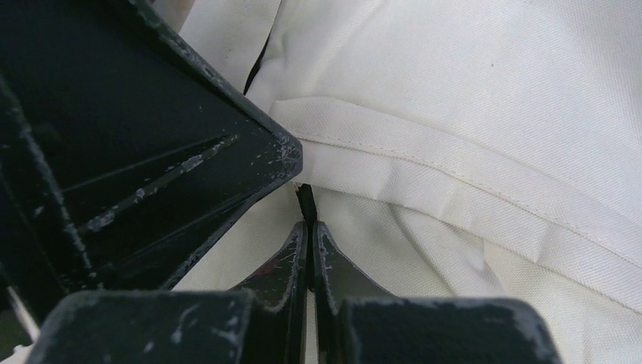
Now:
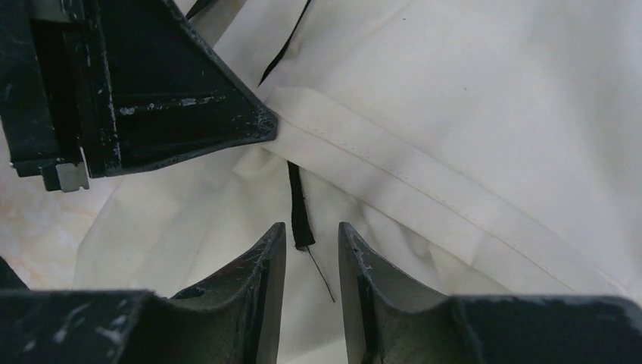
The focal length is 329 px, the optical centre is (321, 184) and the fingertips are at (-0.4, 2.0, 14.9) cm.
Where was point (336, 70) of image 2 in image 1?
[340, 65]
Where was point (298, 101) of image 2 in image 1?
[312, 115]
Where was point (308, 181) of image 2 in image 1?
[329, 200]
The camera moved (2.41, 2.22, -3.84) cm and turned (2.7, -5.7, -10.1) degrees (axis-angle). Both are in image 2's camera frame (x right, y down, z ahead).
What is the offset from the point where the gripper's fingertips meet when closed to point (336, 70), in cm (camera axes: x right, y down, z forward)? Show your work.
Same point in image 1: (340, 65)
Lens distortion: small
With the camera's turn undone = (340, 65) rotated by (-2.7, 5.7, 10.1) degrees = (392, 89)
Parallax in x = 392 - 336 = 56 px
Pixels from centre = 392 - 321 = 71 px
Depth = (focal length · move right - pixels from centre · move ahead) / parallax = (329 · 2.41 - 71 · (-3.84)) / 56 = (792.89 - (-272.64)) / 56 = 1065.53 / 56 = 19.0 cm
Right of the camera = (x - centre x) · depth / focal length = (336 - 321) · 19.0 / 329 = 0.9 cm
Down from the camera = (y - centre y) · depth / focal length = (70 - 184) · 19.0 / 329 = -6.6 cm
Offset = (right, down, depth) - fingertips = (0.9, -6.6, 19.0) - (-0.4, 2.0, 14.9) = (1.3, -8.6, 4.1) cm
Between the fingers? no
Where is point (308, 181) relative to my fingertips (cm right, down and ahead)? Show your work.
Same point in image 1: (329, 200)
Lens distortion: small
With the camera's turn undone = (329, 200) rotated by (-2.7, 5.7, 10.1) degrees = (358, 220)
Parallax in x = 358 - 308 = 50 px
Pixels from centre = 358 - 321 = 37 px
Depth = (focal length · move right - pixels from centre · move ahead) / parallax = (329 · 2.41 - 37 · (-3.84)) / 50 = (792.89 - (-142.08)) / 50 = 934.97 / 50 = 18.7 cm
Right of the camera = (x - centre x) · depth / focal length = (308 - 321) · 18.7 / 329 = -0.7 cm
Down from the camera = (y - centre y) · depth / focal length = (181 - 184) · 18.7 / 329 = -0.2 cm
Offset = (right, down, depth) - fingertips = (-0.7, -0.2, 18.7) - (-0.4, 2.0, 14.9) = (-0.3, -2.2, 3.8) cm
Between the fingers? no
